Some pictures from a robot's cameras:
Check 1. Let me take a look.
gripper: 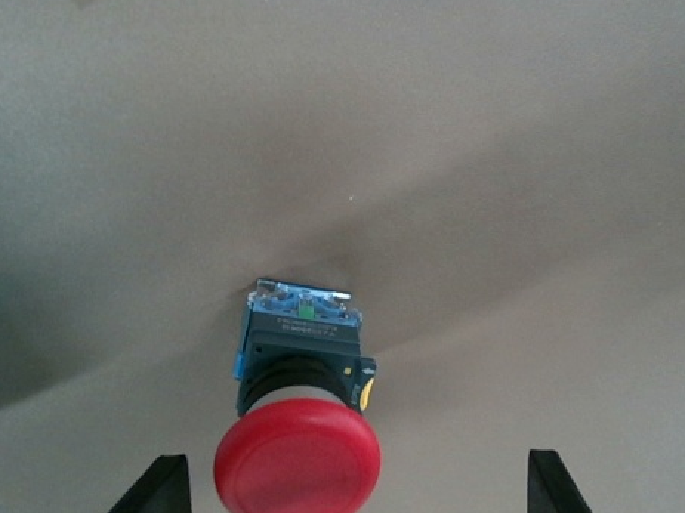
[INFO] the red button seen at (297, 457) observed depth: 13.1cm
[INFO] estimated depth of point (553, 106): 18.0cm
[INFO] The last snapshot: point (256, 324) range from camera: 16.8cm
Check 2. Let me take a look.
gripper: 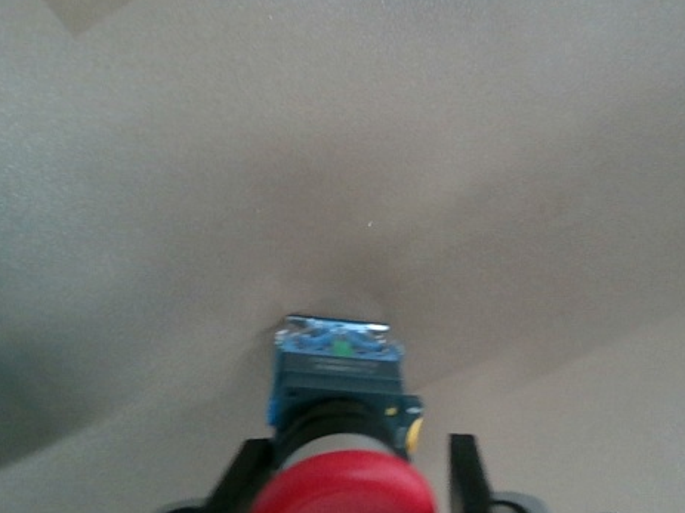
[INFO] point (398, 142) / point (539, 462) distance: 12.9cm
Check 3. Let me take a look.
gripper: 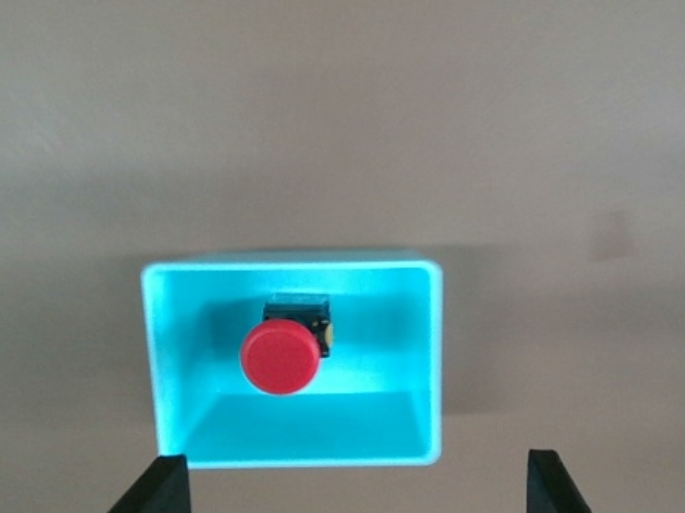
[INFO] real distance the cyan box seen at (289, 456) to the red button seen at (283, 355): 6.4cm
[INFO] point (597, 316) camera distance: 34.7cm
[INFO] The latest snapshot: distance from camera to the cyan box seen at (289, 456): 30.7cm
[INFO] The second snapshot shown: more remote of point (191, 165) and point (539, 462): point (539, 462)
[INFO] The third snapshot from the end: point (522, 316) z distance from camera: 20.9cm
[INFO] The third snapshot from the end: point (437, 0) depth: 16.6cm
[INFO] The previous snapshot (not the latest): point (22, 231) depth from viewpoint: 16.8cm
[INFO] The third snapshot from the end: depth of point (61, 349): 20.0cm
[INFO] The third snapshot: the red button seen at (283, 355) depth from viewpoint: 28.0cm
